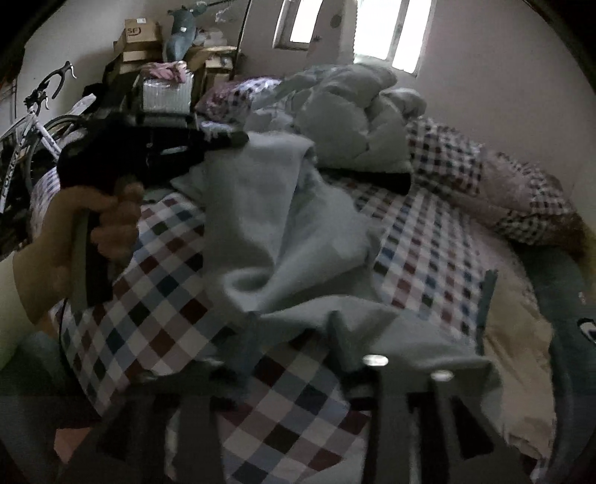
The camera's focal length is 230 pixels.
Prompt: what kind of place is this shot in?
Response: It looks like a dim bedroom, with the camera over a bed.

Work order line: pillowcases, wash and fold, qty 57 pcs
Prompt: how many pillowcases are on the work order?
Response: 57 pcs

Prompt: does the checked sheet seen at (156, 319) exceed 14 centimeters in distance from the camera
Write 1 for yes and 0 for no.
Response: 1

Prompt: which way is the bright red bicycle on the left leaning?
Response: The bicycle on the left isn't bright red; its frame looks white or pale.

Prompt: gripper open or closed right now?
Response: It's open, with a clear gap between the two jaws.

